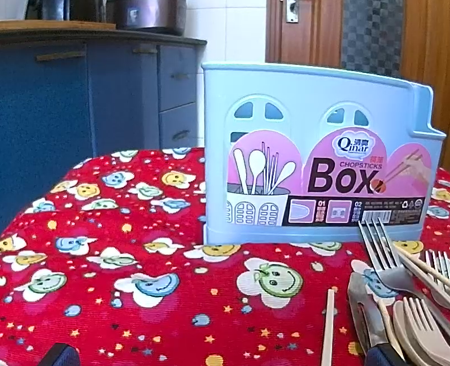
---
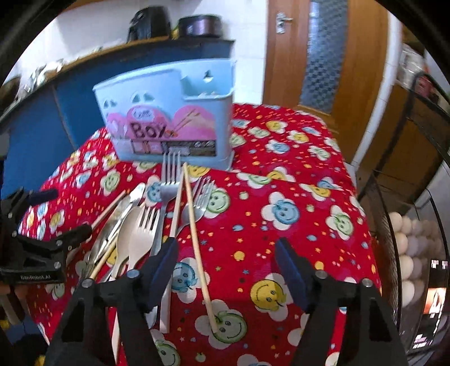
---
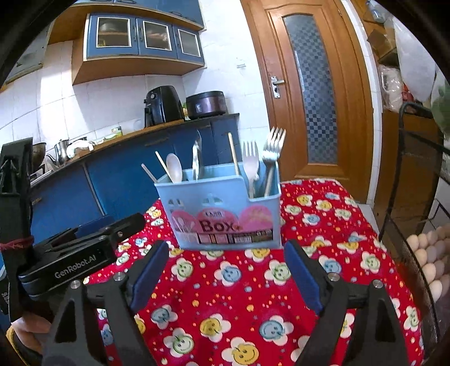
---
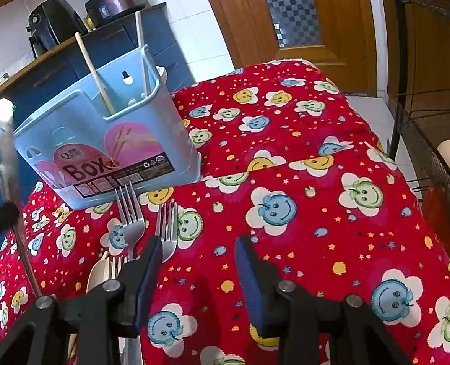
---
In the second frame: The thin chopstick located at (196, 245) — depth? 5.7 inches from the camera.
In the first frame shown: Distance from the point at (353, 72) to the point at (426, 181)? It's about 4.3 inches.
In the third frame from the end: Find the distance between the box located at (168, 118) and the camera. That's 6.8 inches.
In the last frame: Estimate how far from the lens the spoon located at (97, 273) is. It's 6.8 inches away.
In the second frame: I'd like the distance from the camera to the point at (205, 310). Looks like 4.4 inches.
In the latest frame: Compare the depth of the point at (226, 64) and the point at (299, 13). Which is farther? That would be the point at (226, 64).
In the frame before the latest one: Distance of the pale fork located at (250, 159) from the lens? Around 10.4 inches.
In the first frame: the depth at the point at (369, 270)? That's 8.7 inches.
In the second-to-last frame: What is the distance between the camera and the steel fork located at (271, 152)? 9.8 inches from the camera.
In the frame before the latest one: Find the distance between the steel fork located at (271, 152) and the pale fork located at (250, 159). 1.4 inches
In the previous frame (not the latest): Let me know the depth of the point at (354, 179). 43.6 inches or so.
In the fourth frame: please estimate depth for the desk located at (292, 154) 8.8 inches.
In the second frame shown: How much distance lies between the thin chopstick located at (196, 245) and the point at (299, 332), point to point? Looks like 4.6 inches.
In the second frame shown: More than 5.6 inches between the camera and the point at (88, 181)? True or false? true
